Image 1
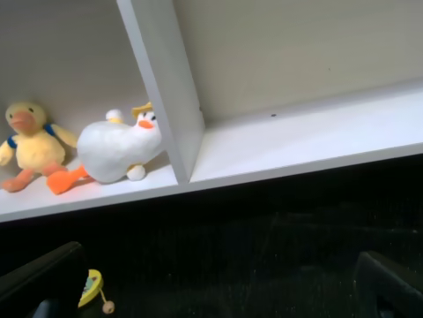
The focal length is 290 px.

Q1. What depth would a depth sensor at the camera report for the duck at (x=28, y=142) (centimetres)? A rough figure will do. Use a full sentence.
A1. The duck at (x=28, y=142) lies at roughly 43 cm from the camera.

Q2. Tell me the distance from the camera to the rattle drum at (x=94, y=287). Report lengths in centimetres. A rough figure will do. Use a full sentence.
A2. Along the camera's viewing axis, the rattle drum at (x=94, y=287) is 32 cm out.

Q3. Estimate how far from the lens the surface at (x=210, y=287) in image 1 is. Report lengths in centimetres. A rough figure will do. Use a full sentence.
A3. The depth of the surface at (x=210, y=287) in image 1 is 30 cm.

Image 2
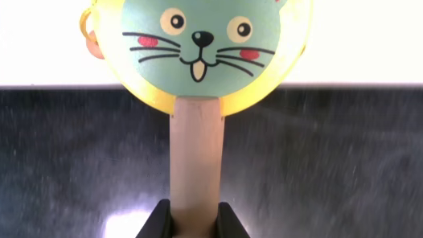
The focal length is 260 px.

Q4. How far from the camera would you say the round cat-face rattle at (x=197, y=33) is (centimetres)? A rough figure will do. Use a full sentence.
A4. Looking through the camera, the round cat-face rattle at (x=197, y=33) is about 7 cm away.

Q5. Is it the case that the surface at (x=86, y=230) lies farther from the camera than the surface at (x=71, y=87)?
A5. yes

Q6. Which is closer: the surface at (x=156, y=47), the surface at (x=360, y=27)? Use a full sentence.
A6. Comparing the surface at (x=156, y=47) and the surface at (x=360, y=27), the smaller distance from the camera belongs to the surface at (x=156, y=47).

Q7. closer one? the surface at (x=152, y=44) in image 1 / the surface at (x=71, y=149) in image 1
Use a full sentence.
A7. In the depth comparison of the surface at (x=152, y=44) in image 1 and the surface at (x=71, y=149) in image 1, the closer one is the surface at (x=152, y=44) in image 1.

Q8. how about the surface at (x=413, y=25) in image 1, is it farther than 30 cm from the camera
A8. yes

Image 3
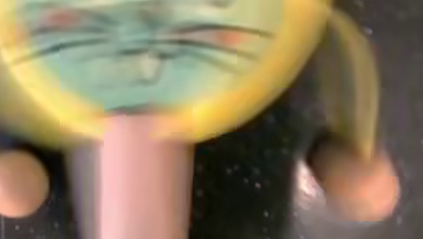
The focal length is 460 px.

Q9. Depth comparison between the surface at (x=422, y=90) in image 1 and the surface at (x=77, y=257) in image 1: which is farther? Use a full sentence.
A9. Of the two, the surface at (x=422, y=90) in image 1 and the surface at (x=77, y=257) in image 1, the farther is the surface at (x=422, y=90) in image 1.

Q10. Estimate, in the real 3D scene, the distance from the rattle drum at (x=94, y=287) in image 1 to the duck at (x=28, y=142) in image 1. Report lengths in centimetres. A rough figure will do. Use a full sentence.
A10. distance from the rattle drum at (x=94, y=287) in image 1 to the duck at (x=28, y=142) in image 1 is roughly 24 cm

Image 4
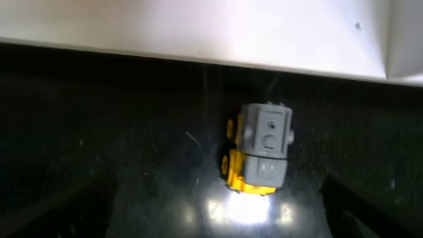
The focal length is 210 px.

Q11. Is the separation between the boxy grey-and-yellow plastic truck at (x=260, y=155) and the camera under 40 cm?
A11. yes

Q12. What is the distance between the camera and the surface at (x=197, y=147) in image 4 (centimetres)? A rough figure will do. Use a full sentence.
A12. The estimated depth of the surface at (x=197, y=147) in image 4 from the camera is 26 cm.

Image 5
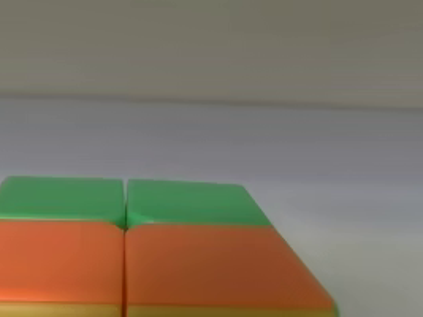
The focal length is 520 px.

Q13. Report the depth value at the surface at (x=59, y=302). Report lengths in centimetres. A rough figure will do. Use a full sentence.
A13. The distance from the camera to the surface at (x=59, y=302) is 6 cm.

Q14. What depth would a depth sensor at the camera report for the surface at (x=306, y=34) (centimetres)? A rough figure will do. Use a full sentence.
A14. Looking through the camera, the surface at (x=306, y=34) is about 21 cm away.

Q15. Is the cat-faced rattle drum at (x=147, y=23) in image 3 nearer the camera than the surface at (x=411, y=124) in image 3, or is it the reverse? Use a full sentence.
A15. Measured from the camera, the closer of the cat-faced rattle drum at (x=147, y=23) in image 3 and the surface at (x=411, y=124) in image 3 is the cat-faced rattle drum at (x=147, y=23) in image 3.

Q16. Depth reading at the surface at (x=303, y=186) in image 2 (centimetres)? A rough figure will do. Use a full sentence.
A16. Along the camera's viewing axis, the surface at (x=303, y=186) in image 2 is 26 cm out.

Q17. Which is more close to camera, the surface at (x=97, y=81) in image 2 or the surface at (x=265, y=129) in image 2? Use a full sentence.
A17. Out of the surface at (x=97, y=81) in image 2 and the surface at (x=265, y=129) in image 2, closest to the camera is the surface at (x=97, y=81) in image 2.

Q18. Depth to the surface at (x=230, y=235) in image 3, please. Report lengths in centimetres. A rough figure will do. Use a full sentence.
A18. The surface at (x=230, y=235) in image 3 sits 9 cm from the camera.

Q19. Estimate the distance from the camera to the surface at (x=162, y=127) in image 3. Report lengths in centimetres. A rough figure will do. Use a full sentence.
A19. The surface at (x=162, y=127) in image 3 is at a depth of 7 cm.

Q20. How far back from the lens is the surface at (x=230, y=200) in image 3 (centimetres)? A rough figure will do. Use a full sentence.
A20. The camera depth at the surface at (x=230, y=200) in image 3 is 9 cm.

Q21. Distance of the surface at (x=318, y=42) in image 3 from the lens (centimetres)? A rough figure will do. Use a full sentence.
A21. In camera coordinates, the surface at (x=318, y=42) in image 3 has a depth of 8 cm.

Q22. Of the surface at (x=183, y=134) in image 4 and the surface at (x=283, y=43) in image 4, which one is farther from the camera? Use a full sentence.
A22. In terms of distance to the camera, between the surface at (x=283, y=43) in image 4 and the surface at (x=183, y=134) in image 4 the larger belongs to the surface at (x=183, y=134) in image 4.

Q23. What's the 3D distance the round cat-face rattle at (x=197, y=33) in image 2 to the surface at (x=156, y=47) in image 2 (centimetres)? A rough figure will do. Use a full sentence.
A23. The segment joining the round cat-face rattle at (x=197, y=33) in image 2 and the surface at (x=156, y=47) in image 2 has a length of 1 cm.

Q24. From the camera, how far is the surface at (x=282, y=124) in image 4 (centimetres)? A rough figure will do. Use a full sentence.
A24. Looking through the camera, the surface at (x=282, y=124) in image 4 is about 20 cm away.

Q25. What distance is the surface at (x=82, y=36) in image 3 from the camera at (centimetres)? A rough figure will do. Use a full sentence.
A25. From the lens, the surface at (x=82, y=36) in image 3 is about 6 cm away.

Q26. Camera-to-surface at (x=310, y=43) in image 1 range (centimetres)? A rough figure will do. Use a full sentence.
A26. The camera depth at the surface at (x=310, y=43) in image 1 is 43 cm.

